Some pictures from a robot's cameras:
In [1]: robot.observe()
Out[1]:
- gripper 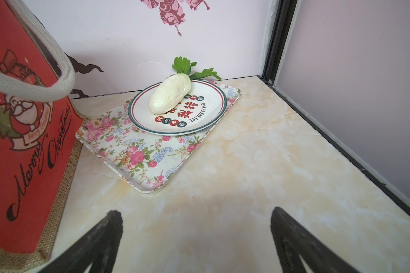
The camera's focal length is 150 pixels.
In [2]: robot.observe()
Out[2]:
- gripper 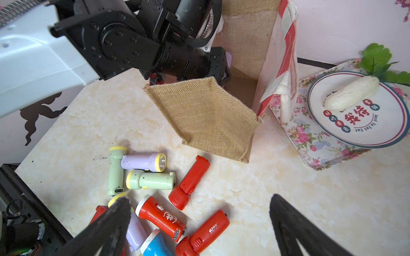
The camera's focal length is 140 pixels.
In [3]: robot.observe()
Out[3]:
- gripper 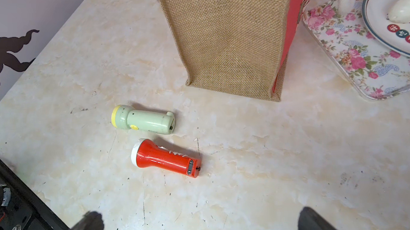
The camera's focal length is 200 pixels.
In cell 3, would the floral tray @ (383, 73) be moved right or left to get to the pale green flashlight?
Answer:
left
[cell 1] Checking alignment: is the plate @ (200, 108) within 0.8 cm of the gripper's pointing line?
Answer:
no
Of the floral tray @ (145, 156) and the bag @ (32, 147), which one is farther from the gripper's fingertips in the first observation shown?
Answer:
the bag
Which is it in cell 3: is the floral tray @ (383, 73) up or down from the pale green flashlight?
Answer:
up
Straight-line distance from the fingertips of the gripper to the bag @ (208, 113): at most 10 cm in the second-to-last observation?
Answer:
no
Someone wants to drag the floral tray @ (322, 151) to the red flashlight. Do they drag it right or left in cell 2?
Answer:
left
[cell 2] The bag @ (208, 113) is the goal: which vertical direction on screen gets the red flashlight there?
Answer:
up
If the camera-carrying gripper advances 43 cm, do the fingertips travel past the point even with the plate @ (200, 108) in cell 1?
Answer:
yes
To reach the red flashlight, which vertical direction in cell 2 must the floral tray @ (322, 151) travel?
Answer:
down
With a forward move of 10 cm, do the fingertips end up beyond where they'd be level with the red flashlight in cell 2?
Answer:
no
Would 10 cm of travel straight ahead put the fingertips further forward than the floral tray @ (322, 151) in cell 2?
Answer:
no
